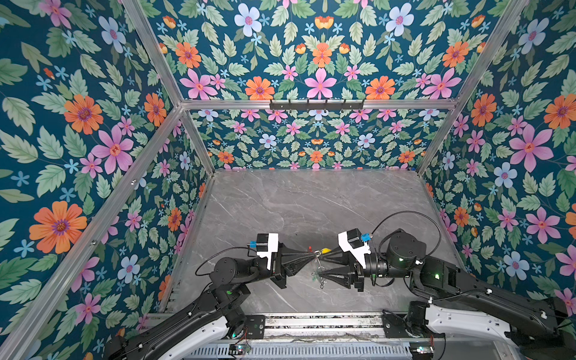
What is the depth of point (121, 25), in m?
0.675
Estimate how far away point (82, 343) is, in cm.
56.0
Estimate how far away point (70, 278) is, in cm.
49.9
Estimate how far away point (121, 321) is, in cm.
68.2
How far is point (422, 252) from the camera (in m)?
0.429
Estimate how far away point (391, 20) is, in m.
0.729
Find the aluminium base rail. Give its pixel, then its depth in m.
(296, 328), 0.769 m
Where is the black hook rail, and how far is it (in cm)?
(308, 106), 94.5 cm
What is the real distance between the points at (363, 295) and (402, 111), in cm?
80.6
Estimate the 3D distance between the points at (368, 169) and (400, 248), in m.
0.875
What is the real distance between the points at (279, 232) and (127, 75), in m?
0.772
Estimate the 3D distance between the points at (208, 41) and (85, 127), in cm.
47.2
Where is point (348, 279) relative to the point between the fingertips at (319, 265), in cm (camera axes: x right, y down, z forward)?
6.5, 2.1, -3.0
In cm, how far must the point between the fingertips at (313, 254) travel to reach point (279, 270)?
8.8
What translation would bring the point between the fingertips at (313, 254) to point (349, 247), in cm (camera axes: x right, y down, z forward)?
7.4, -3.3, -6.1
